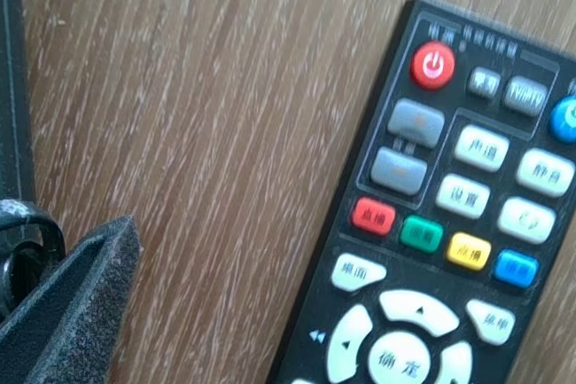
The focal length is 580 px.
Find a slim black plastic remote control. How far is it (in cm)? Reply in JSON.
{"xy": [422, 291], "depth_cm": 13.2}
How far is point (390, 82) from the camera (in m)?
0.129
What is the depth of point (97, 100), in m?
0.138
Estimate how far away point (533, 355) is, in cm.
14.5
